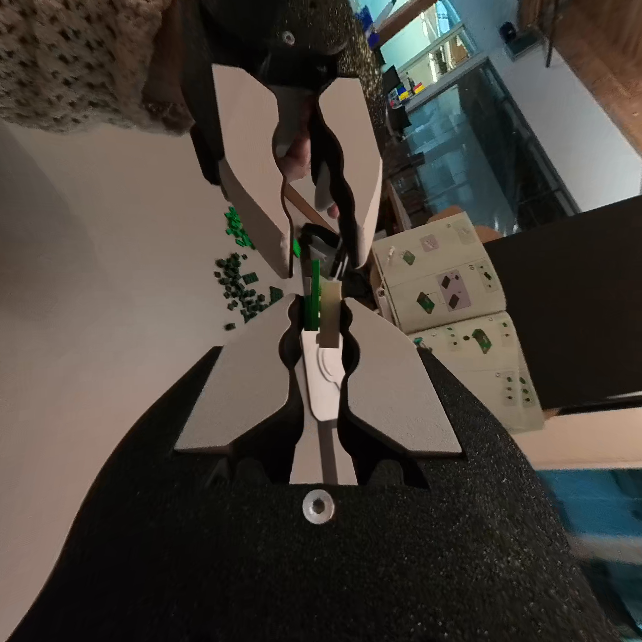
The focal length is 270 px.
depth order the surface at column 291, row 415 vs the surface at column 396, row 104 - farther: surface at column 396, row 104
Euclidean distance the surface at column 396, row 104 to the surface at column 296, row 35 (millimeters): 6106
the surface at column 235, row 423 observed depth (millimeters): 68
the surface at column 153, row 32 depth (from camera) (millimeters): 159
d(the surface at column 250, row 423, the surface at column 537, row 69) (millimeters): 6103
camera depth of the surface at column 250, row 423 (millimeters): 68
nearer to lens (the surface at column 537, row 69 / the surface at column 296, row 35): surface at column 296, row 35
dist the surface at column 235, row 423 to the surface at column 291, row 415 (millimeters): 14
